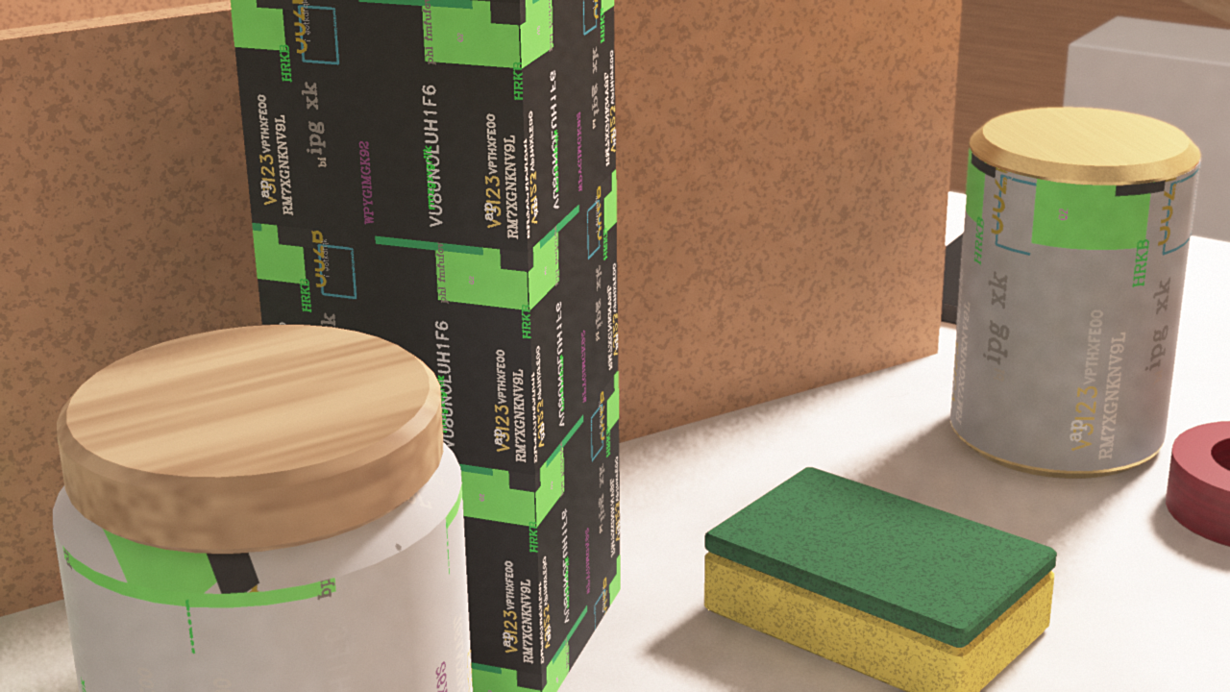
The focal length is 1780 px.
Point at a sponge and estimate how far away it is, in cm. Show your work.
Location: (880, 582)
Endpoints: (711, 529), (1035, 638)
Apparent span = sqrt((1035 - 711)^2 + (638 - 529)^2) = 342 px
Real span: about 9.6 cm
Depth = focal length * real span / apparent span = 1780 * 9.6 / 342 = 50.0 cm
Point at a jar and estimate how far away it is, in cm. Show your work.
Location: (262, 519)
Endpoints: (54, 508), (462, 508)
Apparent span = 462 - 54 = 408 px
Real span: about 7.6 cm
Depth = focal length * real span / apparent span = 1780 * 7.6 / 408 = 33.2 cm
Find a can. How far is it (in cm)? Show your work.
Location: (1071, 288)
Endpoints: (1044, 476), (1090, 109)
Apparent span = sqrt((1090 - 1044)^2 + (476 - 109)^2) = 370 px
Real span: about 12.6 cm
Depth = focal length * real span / apparent span = 1780 * 12.6 / 370 = 60.6 cm
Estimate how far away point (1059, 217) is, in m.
0.56
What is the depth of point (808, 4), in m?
0.61
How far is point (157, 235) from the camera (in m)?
0.51
